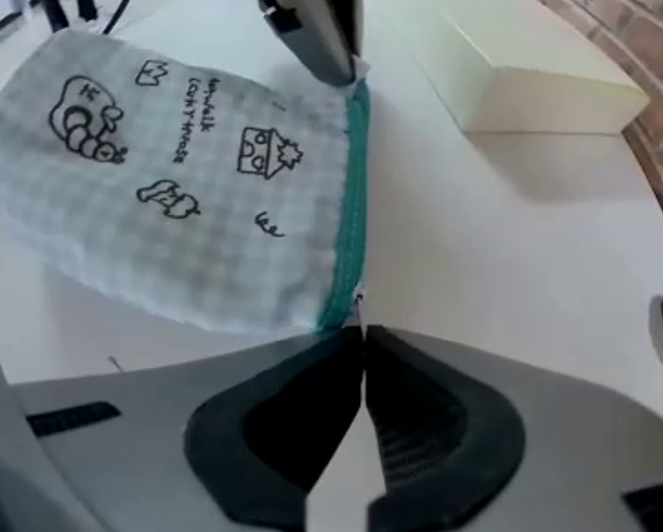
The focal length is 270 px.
Q: Let me know whether the teal zipper at pixel column 354, row 208 is farther from the camera than 9 cm. Answer yes or no.
A: Yes
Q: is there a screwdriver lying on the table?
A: No, there's no screwdriver in view.
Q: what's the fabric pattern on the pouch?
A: It has a pale checked gingham pattern with black line doodles printed on it.
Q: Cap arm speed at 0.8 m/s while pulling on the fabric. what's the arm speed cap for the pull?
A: 0.8 m/s
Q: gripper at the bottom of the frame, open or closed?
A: It's closed, with the fingertips together.
